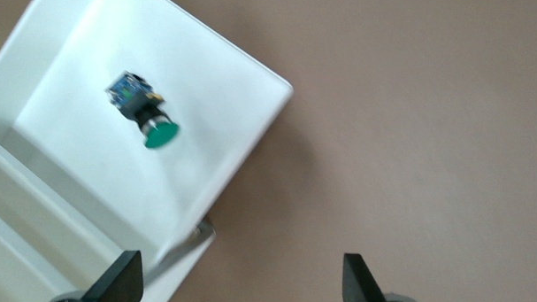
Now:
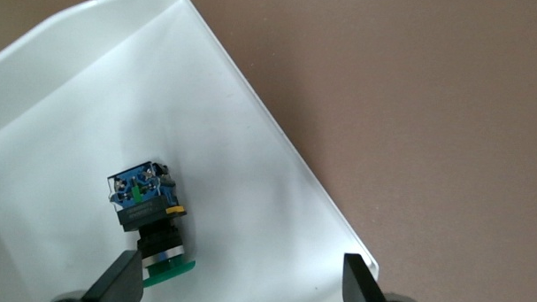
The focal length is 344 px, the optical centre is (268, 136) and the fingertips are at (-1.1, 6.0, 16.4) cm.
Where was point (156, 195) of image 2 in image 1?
[139, 90]
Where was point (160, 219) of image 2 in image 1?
[146, 104]
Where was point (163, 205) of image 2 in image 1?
[145, 94]
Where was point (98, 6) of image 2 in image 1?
out of view
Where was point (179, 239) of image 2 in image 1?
[162, 114]
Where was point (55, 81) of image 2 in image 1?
[53, 49]
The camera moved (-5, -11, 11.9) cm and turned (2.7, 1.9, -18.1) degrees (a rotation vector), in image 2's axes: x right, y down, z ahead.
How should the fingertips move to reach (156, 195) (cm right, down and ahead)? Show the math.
Match in image 1: (139, 90)
Lens distortion: small
Corrected for the turn = (139, 90) rotated by (-2.7, -1.9, 18.1) degrees = (145, 66)
Shift in y = 66 - 195 = -129 px
Pixels from centre = 66 - 136 = -70 px
Depth = (focal length × move down - pixels from centre × move ahead) / shift = (344 × (-11) - (-70) × 11.9) / (-129) = (-3784 - (-833)) / (-129) = -2951 / (-129) = 22.9 cm
Right of the camera = (x - centre x) × depth / focal length = (156 - 268) × 22.9 / 344 = -7.5 cm
Down from the camera = (y - centre y) × depth / focal length = (195 - 136) × 22.9 / 344 = 3.9 cm
Offset = (right, down, depth) - fingertips = (-7.5, 3.9, 22.9) - (-1.1, 6.0, 16.4) = (-6.4, -2.1, 6.5) cm
Between the fingers? no
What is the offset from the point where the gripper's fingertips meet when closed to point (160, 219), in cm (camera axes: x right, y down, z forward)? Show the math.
Match in image 1: (146, 104)
Lens distortion: small
Corrected for the turn = (146, 104) rotated by (-2.7, -1.9, 18.1) degrees = (148, 81)
Shift in y = 81 - 219 = -138 px
Pixels from centre = 81 - 136 = -55 px
Depth = (focal length × move down - pixels from centre × move ahead) / shift = (344 × (-11) - (-55) × 11.9) / (-138) = (-3784 - (-654.5)) / (-138) = -3129.5 / (-138) = 22.7 cm
Right of the camera = (x - centre x) × depth / focal length = (160 - 268) × 22.7 / 344 = -7.1 cm
Down from the camera = (y - centre y) × depth / focal length = (219 - 136) × 22.7 / 344 = 5.5 cm
Offset = (right, down, depth) - fingertips = (-7.1, 5.5, 22.7) - (-1.1, 6.0, 16.4) = (-6.0, -0.5, 6.3) cm
Between the fingers? no
